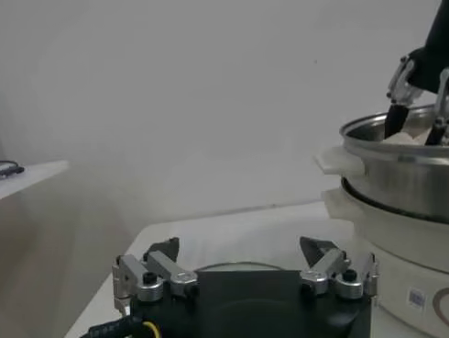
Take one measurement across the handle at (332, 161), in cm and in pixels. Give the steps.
Actual size ≈ 5.4 cm
Edge pixels: (316, 161), (362, 161)
Size in pixels = 362 - 316 = 46 px
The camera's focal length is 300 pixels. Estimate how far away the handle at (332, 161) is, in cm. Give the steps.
Distance = focal length · actual size / size in pixels = 300 · 5.4 / 46 = 35.2 cm
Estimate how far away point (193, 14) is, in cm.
64.8
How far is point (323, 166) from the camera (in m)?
0.353
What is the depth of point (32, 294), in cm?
88.2
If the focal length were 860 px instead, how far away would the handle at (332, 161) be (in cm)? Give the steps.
Distance = focal length · actual size / size in pixels = 860 · 5.4 / 46 = 101.0 cm
